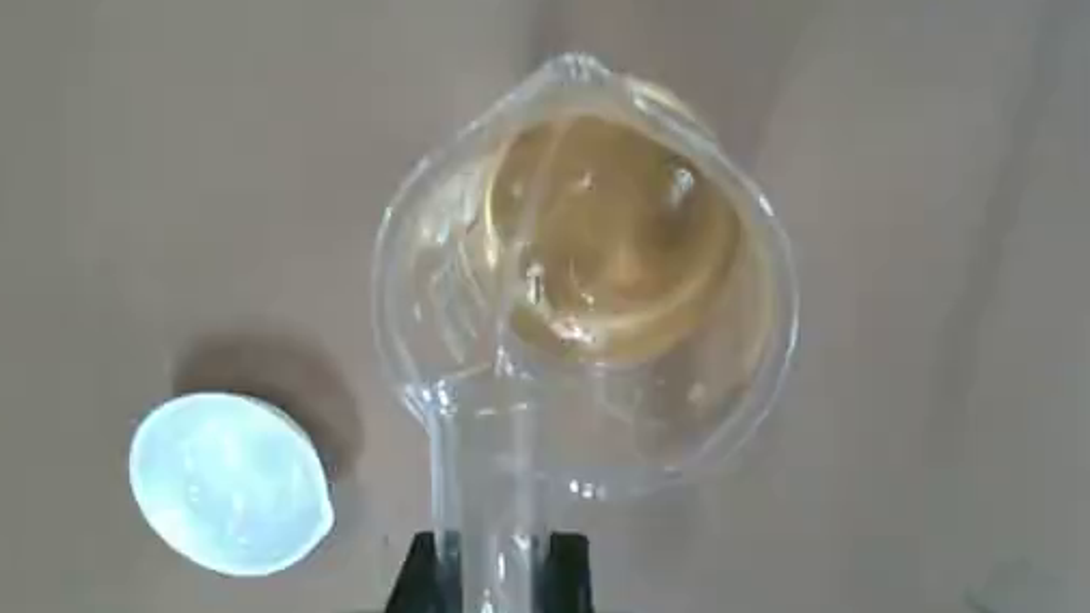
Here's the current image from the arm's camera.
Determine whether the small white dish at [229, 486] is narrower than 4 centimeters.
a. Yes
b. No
b
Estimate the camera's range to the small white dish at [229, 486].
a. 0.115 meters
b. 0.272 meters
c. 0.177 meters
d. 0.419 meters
b
